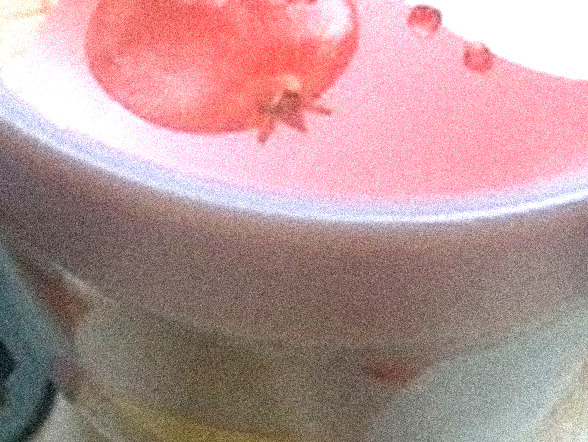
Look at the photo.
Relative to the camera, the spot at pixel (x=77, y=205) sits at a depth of 69 millimetres.
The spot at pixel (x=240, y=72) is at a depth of 70 millimetres.
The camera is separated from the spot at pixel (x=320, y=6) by 73 millimetres.
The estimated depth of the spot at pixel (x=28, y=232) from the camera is 77 millimetres.
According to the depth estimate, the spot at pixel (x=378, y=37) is 72 millimetres from the camera.
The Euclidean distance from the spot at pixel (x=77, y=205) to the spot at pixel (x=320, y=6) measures 24 millimetres.
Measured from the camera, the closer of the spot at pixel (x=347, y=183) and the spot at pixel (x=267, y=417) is the spot at pixel (x=347, y=183).
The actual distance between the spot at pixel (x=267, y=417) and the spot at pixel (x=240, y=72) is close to 37 millimetres.
